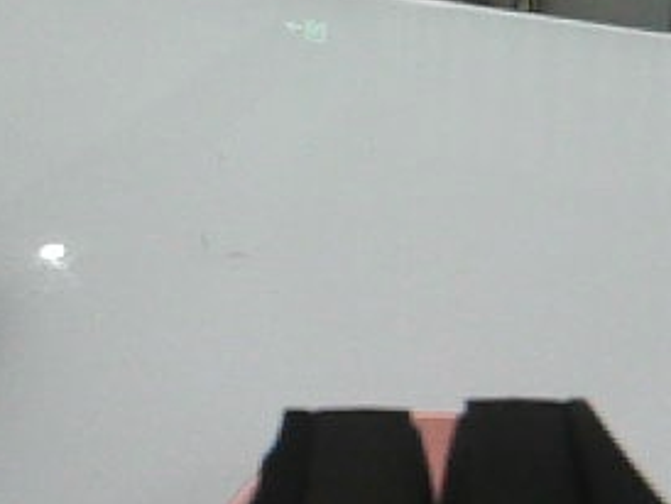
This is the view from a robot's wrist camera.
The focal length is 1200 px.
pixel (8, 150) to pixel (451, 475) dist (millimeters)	627
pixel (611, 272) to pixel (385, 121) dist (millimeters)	203
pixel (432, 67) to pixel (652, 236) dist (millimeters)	245
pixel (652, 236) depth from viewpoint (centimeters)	60.6
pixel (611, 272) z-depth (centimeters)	57.8
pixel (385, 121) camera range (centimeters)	72.8
